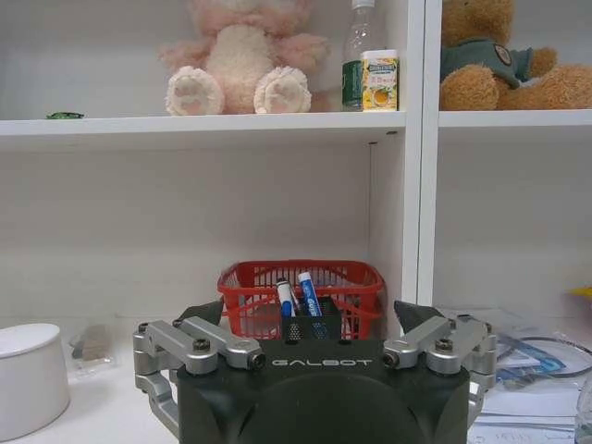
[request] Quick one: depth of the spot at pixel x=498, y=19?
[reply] approximately 521 mm
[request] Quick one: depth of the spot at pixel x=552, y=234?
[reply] approximately 665 mm
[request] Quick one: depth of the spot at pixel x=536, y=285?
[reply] approximately 680 mm
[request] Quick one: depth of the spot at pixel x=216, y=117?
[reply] approximately 428 mm
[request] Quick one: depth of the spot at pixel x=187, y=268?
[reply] approximately 700 mm
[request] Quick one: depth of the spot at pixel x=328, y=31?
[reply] approximately 634 mm
